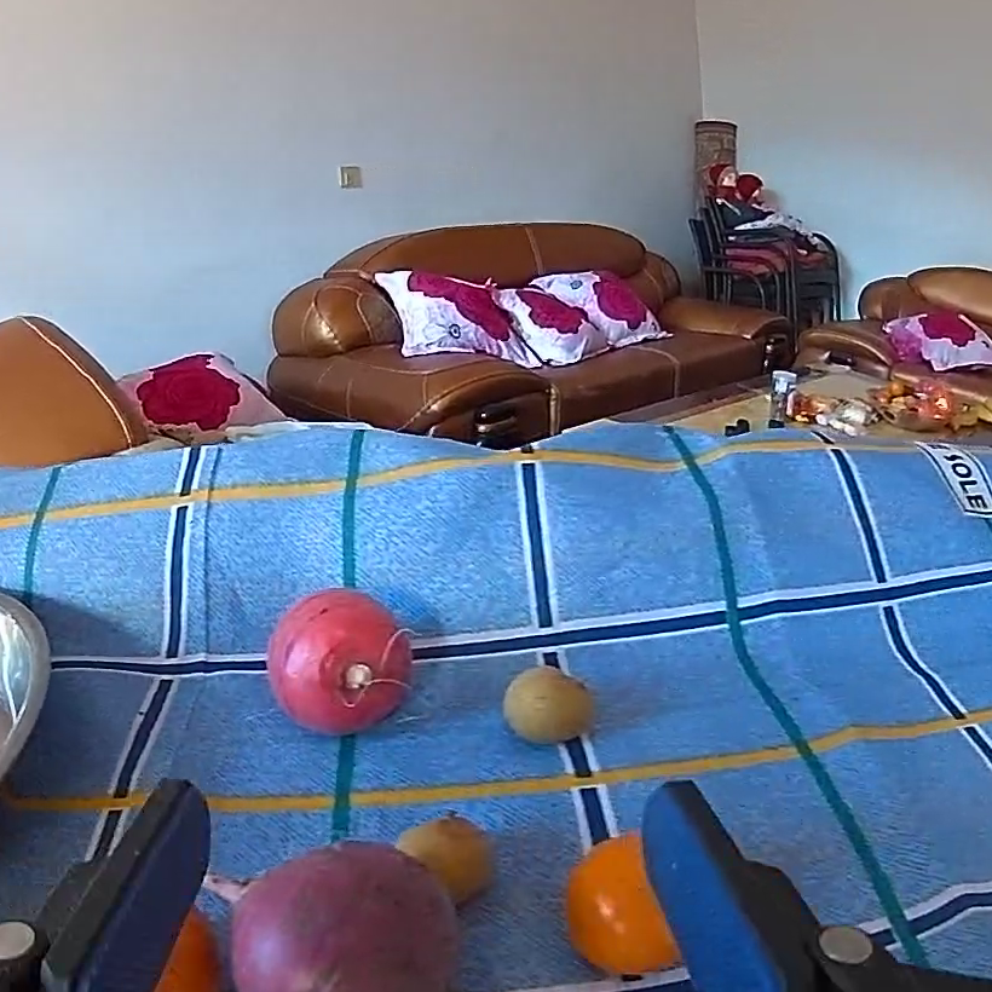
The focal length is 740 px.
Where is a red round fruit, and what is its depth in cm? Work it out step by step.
Position in the image: (340, 659)
Edge pixels: (270, 685), (410, 638)
Apparent span = √((410 - 270)² + (685 - 638)²) = 148 px
Physical span ≈ 5.0 cm
Distance from the camera = focal length · physical span / apparent span = 740 · 5.0 / 148 = 25.0 cm
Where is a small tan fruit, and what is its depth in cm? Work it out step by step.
Position in the image: (546, 704)
Edge pixels: (502, 705), (595, 705)
Apparent span = 595 - 502 = 93 px
Physical span ≈ 3.1 cm
Distance from the camera = focal length · physical span / apparent span = 740 · 3.1 / 93 = 24.7 cm
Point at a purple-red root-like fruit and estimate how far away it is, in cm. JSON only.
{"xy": [345, 951], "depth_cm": 13.3}
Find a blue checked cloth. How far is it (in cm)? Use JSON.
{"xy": [778, 610], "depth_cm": 28.4}
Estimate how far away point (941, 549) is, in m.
0.284
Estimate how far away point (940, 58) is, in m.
2.308
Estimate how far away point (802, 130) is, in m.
3.128
